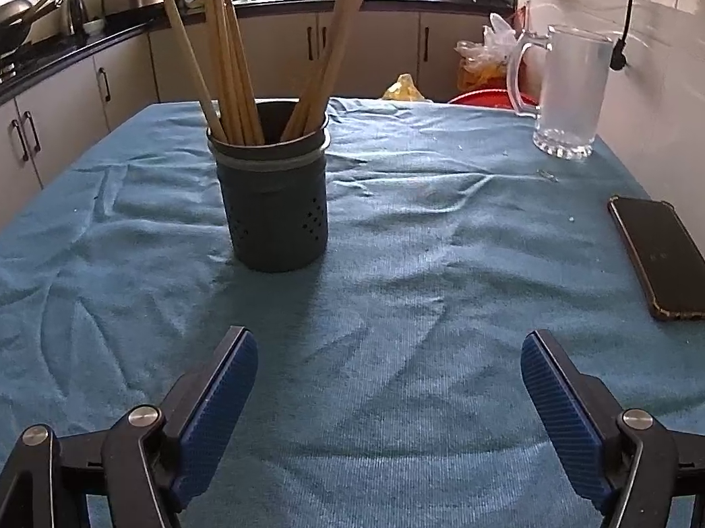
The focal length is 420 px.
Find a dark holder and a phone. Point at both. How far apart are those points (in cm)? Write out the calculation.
Dark holder: at (273, 192), depth ≈ 25.0 cm
Phone: at (674, 274), depth ≈ 27.9 cm
Offset in the image plane ≈ 31.1 cm
Depth offset = 27.9 − 25.0 = 2.9 cm
Total distance = √(offset in the image plane² + depth offset²) = √(31.1² + 2.9²) = 31.2 cm
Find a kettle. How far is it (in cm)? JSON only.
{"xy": [71, 7], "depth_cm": 123.6}
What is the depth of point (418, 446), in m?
0.19
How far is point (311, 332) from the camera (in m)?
0.25
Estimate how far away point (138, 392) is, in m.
0.20
